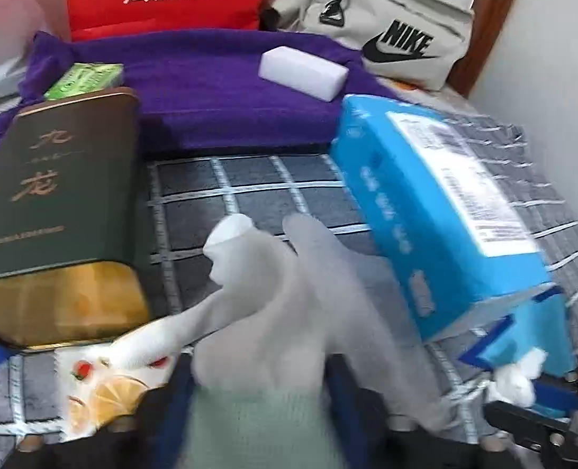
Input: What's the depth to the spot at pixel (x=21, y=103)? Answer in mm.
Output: 175 mm.
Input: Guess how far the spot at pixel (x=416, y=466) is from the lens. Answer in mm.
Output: Roughly 56 mm from the viewpoint.
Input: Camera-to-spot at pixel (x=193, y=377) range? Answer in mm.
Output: It's 100 mm away.
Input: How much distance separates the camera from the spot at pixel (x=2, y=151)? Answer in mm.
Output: Around 104 mm.
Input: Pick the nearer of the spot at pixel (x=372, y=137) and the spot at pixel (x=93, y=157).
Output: The spot at pixel (x=93, y=157) is nearer the lens.
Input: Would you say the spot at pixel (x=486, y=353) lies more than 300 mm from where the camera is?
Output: No
